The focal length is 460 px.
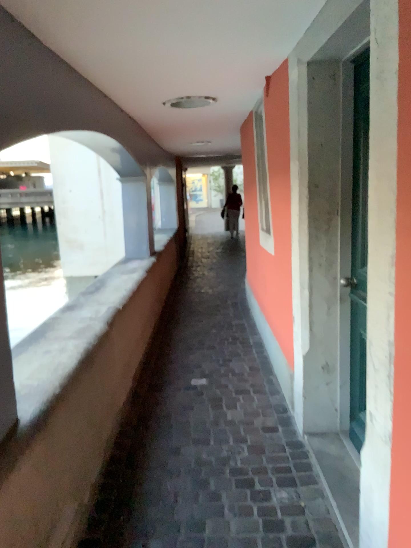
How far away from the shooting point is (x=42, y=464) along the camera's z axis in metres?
1.52

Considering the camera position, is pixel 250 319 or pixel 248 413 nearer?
pixel 248 413

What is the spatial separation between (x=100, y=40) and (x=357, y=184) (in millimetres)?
1328

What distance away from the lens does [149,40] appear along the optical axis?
1944 mm

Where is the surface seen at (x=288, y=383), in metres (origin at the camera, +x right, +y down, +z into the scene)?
(0.53, 0.73, 2.89)

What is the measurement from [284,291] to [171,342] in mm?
1433

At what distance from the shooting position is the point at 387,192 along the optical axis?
1227 mm

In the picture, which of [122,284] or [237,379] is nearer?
[237,379]

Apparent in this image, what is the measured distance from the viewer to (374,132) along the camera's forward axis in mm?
1252

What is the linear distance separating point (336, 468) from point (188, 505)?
0.71 m

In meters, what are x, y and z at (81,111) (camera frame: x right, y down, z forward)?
(-0.64, -0.82, 2.39)

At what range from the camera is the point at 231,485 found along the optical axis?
2078mm

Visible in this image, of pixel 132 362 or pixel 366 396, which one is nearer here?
pixel 366 396

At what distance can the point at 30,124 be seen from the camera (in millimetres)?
1666

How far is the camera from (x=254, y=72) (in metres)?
2.65

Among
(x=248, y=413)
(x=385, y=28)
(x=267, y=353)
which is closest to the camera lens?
(x=385, y=28)

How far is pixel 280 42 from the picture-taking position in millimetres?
2094

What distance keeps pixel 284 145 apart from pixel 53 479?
200 cm

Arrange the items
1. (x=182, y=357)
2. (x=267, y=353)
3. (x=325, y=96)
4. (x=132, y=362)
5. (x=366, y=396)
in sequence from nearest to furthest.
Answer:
(x=366, y=396) < (x=325, y=96) < (x=132, y=362) < (x=267, y=353) < (x=182, y=357)

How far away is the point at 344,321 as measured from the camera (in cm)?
238

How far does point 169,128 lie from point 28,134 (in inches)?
130

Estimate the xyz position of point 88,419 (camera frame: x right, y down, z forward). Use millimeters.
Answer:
(-519, 673, 2033)

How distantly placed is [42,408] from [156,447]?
1.00 m
